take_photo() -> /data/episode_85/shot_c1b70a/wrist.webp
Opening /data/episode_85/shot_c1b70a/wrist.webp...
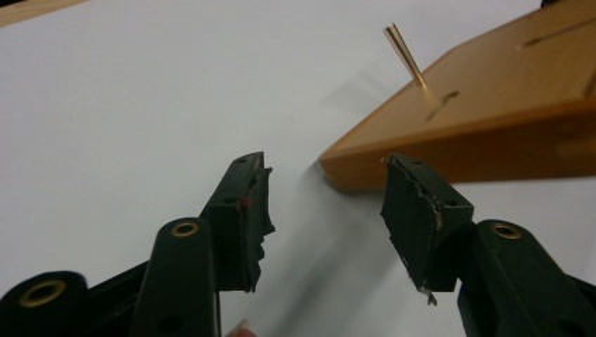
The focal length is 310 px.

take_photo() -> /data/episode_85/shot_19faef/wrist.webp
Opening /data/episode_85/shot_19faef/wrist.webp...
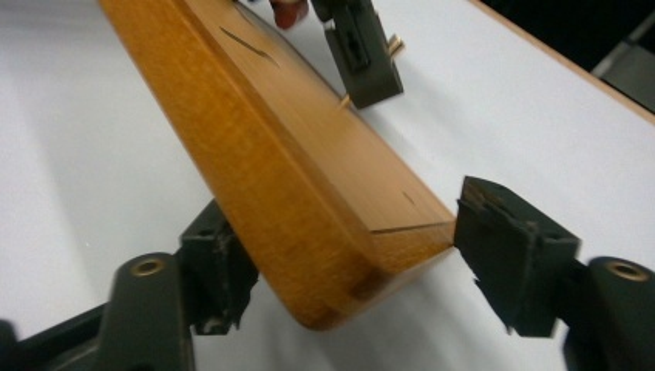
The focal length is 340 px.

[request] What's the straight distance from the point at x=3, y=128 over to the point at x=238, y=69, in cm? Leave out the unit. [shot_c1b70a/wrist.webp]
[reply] 15
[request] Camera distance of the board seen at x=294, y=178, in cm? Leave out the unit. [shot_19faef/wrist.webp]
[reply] 5
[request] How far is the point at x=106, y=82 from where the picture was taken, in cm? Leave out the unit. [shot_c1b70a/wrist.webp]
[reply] 22
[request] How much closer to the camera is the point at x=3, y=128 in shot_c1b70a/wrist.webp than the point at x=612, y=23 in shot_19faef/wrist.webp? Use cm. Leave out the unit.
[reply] 108
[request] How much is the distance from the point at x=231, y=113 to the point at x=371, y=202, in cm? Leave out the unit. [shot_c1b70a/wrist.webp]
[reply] 11
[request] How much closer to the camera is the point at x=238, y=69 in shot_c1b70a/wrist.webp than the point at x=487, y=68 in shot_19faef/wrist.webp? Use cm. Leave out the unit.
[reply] 7
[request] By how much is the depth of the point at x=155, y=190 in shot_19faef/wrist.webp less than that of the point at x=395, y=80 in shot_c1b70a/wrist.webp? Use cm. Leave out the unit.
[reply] 9
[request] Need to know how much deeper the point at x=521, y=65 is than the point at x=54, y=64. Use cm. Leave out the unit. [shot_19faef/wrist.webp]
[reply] 15
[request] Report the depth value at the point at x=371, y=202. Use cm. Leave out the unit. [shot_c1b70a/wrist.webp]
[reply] 17
